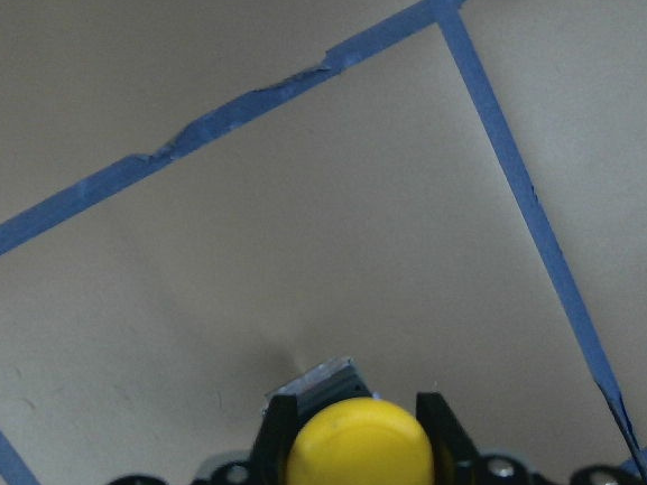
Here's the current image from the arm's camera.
Tell me the distance from the viewpoint to the spot at pixel (644, 315). Measure in inches. Answer: 9.9 inches
Determine whether the spot at pixel (243, 419) or the spot at pixel (459, 476) is closer to the camera. Answer: the spot at pixel (459, 476)
Give me the depth of the spot at pixel (34, 337). Measure in inches. Answer: 7.9 inches
the spot at pixel (364, 348) further than 6.8 inches from cam Answer: yes
For this image, determine the depth of the spot at pixel (560, 148). Measure in inches. Answer: 9.0 inches
